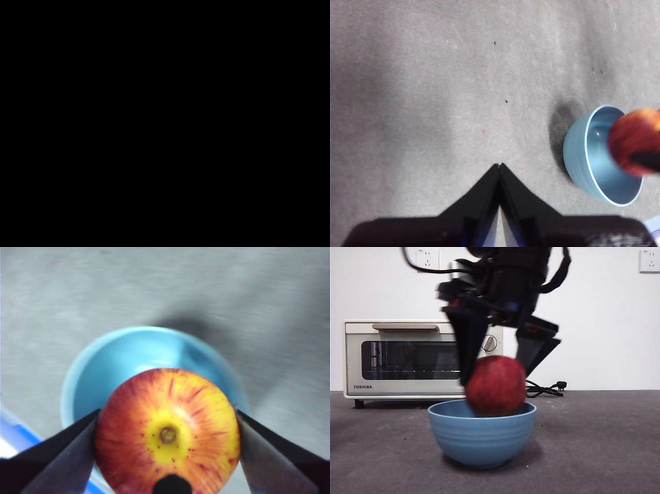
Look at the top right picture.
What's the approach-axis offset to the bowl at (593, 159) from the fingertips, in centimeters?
19.1 cm.
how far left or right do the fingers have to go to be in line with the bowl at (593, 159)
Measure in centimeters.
13.3 cm to the right.
